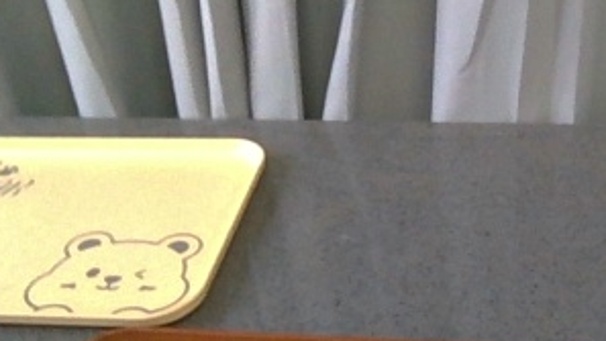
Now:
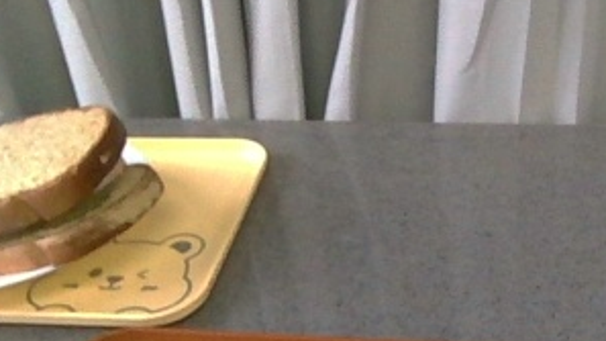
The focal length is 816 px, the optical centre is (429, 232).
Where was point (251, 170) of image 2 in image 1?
[249, 170]
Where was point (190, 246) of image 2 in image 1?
[188, 245]
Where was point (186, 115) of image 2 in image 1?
[184, 115]
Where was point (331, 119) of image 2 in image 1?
[329, 119]
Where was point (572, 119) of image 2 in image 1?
[570, 118]
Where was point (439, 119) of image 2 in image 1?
[437, 118]
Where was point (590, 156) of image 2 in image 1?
[588, 155]
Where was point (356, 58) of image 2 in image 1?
[354, 58]
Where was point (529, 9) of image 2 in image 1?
[527, 8]
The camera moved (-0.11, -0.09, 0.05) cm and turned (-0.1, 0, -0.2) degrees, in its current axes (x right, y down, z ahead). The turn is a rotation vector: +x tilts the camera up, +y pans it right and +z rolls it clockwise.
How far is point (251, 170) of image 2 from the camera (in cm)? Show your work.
Match in image 1: (249, 170)
Lens distortion: small
With the camera's turn undone = (249, 170) rotated by (0.1, 0, 0.2) degrees = (249, 168)
Parallax in x = 249 − 251 = -2 px, too small to triangulate
Depth by eye ≈ 64.5 cm
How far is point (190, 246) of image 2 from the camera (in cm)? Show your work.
Match in image 1: (188, 245)
Lens distortion: small
With the camera's turn undone = (188, 245) rotated by (0.1, 0, 0.2) degrees = (188, 243)
Parallax in y = 243 − 246 = -3 px, too small to triangulate
Depth by eye ≈ 56.0 cm
